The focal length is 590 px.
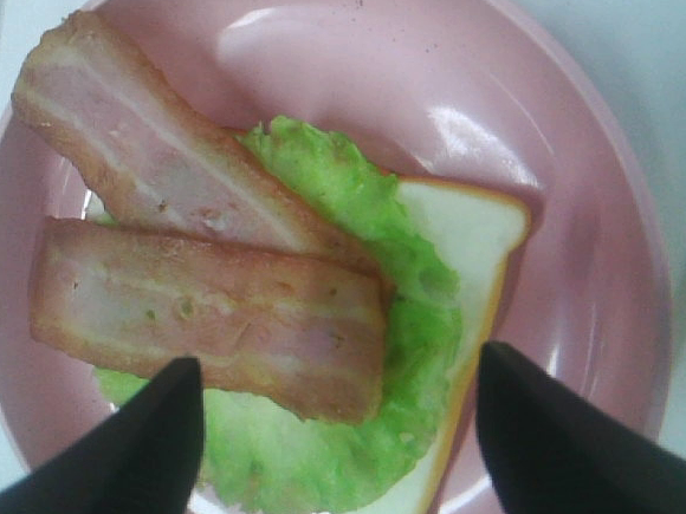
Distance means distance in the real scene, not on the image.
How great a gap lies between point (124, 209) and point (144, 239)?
1.3 cm

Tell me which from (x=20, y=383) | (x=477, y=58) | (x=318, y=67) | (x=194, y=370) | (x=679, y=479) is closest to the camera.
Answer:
(x=679, y=479)

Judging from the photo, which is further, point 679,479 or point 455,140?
point 455,140

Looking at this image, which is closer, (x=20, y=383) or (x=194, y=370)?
(x=194, y=370)

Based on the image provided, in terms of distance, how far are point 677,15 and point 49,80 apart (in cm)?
17.4

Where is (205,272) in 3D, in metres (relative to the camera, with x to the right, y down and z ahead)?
(-0.039, 0.004, 0.168)

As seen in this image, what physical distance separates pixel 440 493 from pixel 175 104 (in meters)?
0.140

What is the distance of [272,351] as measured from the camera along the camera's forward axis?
0.167 m

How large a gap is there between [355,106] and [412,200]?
0.039m

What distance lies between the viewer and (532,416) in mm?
94

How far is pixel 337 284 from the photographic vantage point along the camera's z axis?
0.157 metres

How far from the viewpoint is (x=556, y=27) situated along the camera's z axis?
0.538ft

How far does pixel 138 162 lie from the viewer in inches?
6.71

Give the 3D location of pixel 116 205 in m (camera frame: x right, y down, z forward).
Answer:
(-0.068, -0.016, 0.177)

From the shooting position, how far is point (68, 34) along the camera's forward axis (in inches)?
6.56

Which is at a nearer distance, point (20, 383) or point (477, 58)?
point (477, 58)

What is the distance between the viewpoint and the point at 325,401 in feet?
0.543

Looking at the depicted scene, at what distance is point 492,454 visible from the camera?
0.114 metres

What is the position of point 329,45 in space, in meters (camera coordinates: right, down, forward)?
(-0.004, -0.062, 0.173)

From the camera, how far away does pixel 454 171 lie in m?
0.170

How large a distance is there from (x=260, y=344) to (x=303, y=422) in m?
0.026

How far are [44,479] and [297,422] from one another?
101mm

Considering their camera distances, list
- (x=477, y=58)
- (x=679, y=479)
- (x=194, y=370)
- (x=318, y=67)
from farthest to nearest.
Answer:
(x=318, y=67), (x=477, y=58), (x=194, y=370), (x=679, y=479)
